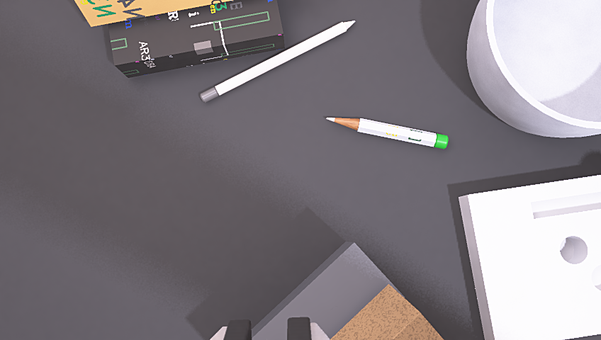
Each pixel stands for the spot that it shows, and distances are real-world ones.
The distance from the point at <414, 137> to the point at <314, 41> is 10 cm.
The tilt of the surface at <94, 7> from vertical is 18 deg.
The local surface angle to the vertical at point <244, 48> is 0 deg.
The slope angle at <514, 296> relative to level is 0 deg.
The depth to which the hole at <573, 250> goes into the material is 2 cm.
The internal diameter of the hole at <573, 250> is 2 cm.
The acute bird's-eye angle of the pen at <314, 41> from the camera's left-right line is 28 deg.
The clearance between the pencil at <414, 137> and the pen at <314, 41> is 5 cm.
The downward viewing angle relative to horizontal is 83 deg.
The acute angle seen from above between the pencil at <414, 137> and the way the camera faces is 77 deg.
